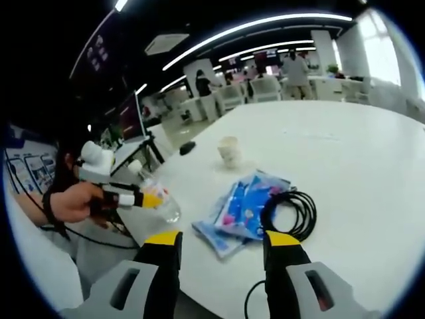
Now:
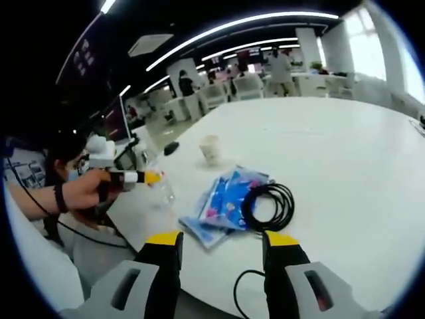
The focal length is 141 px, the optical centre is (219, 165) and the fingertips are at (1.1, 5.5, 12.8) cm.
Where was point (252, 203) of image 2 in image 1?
[272, 211]
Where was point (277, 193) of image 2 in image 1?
[298, 201]
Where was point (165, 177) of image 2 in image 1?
[180, 178]
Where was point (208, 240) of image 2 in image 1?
[222, 249]
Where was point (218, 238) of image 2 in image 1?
[233, 247]
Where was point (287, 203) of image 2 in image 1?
[308, 212]
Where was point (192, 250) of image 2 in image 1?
[204, 258]
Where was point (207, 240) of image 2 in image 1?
[222, 248]
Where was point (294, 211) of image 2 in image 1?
[315, 222]
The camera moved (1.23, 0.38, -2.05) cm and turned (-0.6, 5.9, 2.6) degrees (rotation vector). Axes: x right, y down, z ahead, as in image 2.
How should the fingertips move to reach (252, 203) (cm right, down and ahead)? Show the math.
Same point in image 1: (272, 211)
Lens distortion: small
Corrected for the turn = (272, 211) rotated by (0.6, -5.9, -2.6) degrees = (258, 206)
Parallax in x = 258 - 252 = 6 px, too small to triangulate
Depth ≈ 28.1 cm
Right of the camera ≈ 7.0 cm
Down from the camera ≈ 8.0 cm
Offset = (right, down, depth) - fingertips = (7.0, 8.0, 28.1) - (1.1, 5.5, 12.8) = (5.9, 2.5, 15.3) cm
Would closing now pinch that exact spot? no
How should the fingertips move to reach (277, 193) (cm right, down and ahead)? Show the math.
Same point in image 1: (298, 201)
Lens distortion: too large to triangulate
Depth ≈ 29.3 cm
Right of the camera ≈ 13.1 cm
Down from the camera ≈ 6.2 cm
Offset = (right, down, depth) - fingertips = (13.1, 6.2, 29.3) - (1.1, 5.5, 12.8) = (12.0, 0.7, 16.5) cm
Would closing now pinch that exact spot? no
